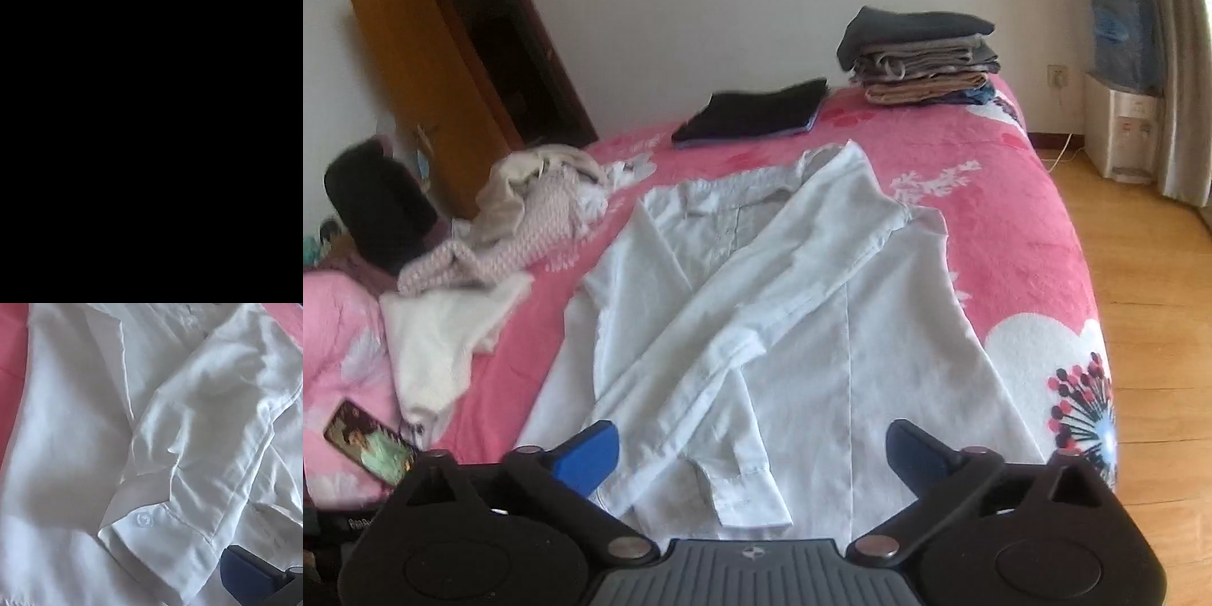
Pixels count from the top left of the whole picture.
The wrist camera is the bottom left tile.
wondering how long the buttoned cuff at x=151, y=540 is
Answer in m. 0.090
